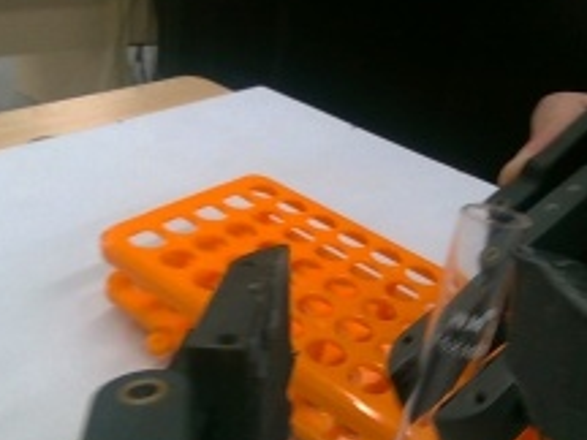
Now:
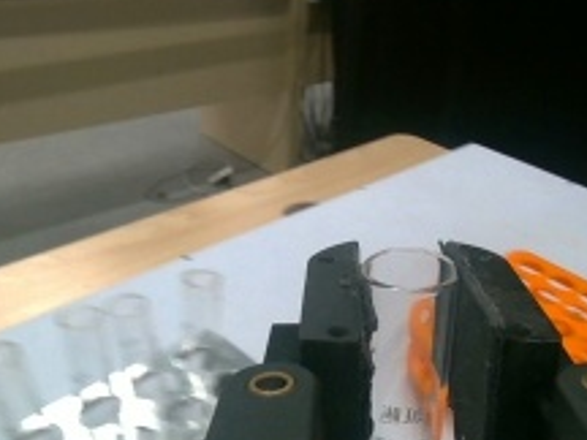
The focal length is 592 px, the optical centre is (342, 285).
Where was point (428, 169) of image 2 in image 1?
[203, 107]
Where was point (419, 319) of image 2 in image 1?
moved
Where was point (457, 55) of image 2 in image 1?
[284, 15]
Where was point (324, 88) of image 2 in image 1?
[152, 50]
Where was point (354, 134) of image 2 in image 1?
hidden
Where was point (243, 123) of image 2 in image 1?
[64, 81]
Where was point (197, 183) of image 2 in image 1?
hidden
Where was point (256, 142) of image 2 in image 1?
hidden
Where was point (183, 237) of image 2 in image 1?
out of view
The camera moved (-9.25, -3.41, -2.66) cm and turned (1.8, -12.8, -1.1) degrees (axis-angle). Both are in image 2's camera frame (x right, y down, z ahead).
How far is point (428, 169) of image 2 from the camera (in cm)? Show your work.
Same point in image 1: (203, 107)
Lens distortion: small
Corrected for the turn = (203, 107) rotated by (-1.8, 12.8, 1.1) degrees = (341, 130)
Disparity in x = 341 - 428 = -87 px
Pixels from centre = 341 - 342 = -1 px
Depth = (focal length · move right - pixels from centre · move ahead) / disparity = (592 · (-9.25) - (-1) · (-2.66)) / (-87) = (-5476 - 2.66) / (-87) = -5478.66 / (-87) = 63.0 cm
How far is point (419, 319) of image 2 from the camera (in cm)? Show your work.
Same point in image 1: it moved, so can't triangulate
Depth ≈ 9.2 cm
